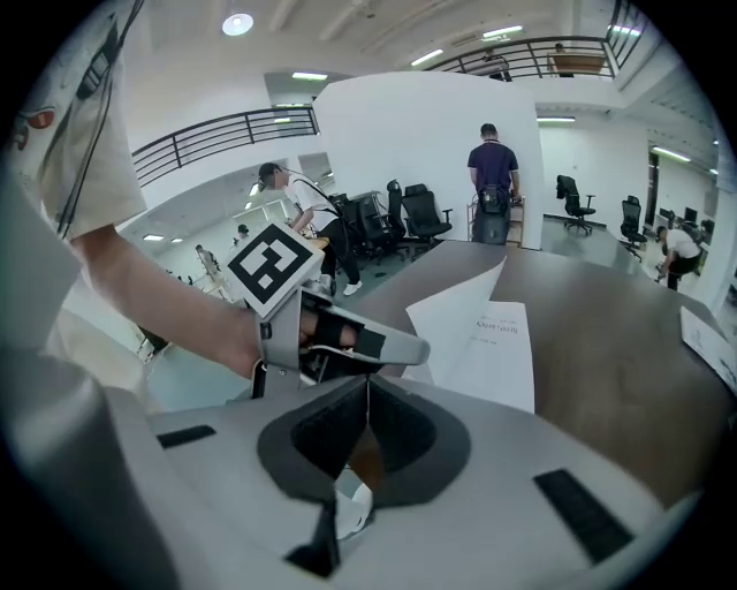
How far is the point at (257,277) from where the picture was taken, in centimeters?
11.8 centimeters
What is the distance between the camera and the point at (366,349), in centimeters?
13.2 centimeters
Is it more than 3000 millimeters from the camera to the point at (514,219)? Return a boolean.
False
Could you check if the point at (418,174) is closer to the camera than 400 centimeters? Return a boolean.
True
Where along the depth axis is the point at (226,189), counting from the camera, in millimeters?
3037 millimeters
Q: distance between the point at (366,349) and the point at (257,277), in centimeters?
10.0 centimeters
